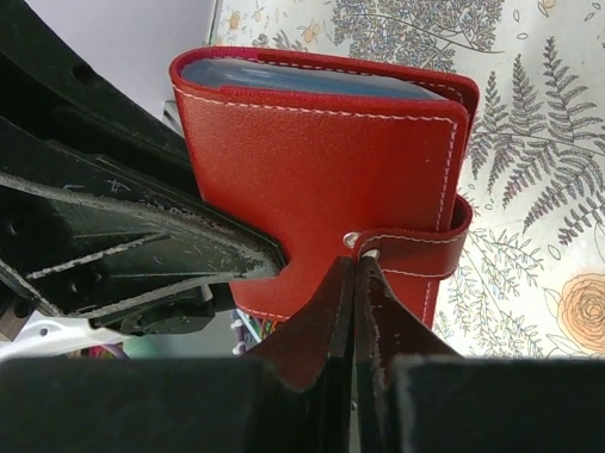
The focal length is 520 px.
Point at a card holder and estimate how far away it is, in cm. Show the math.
Location: (329, 168)
Opposite edges: (197, 180), (456, 194)
Size in pixels = sqrt((456 - 197)**2 + (194 - 180)**2) = 259 px
Physical size ~ 7.3 cm
Depth = focal length * physical size / size in pixels = 520 * 7.3 / 259 = 14.7 cm
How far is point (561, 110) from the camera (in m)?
0.261
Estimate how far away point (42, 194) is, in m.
0.141
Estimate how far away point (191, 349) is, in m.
0.608
